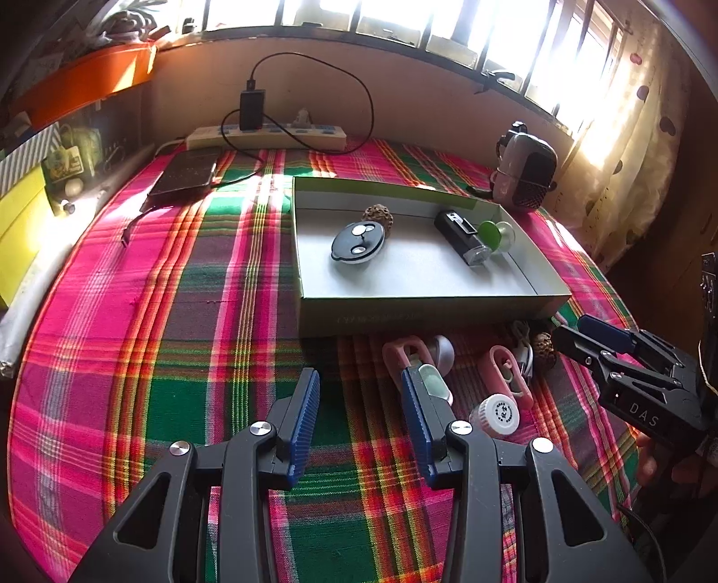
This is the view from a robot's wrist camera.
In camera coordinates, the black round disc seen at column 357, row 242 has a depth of 20.4 cm.
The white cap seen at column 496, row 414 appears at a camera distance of 13.3 cm.
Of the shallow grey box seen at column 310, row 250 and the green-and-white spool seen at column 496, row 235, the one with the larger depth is the green-and-white spool.
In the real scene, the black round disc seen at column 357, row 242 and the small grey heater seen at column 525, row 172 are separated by 31.0 cm, point to point.
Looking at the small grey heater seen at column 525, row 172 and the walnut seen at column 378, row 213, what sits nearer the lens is the walnut.
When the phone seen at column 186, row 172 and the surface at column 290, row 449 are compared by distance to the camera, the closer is the surface at column 290, row 449.
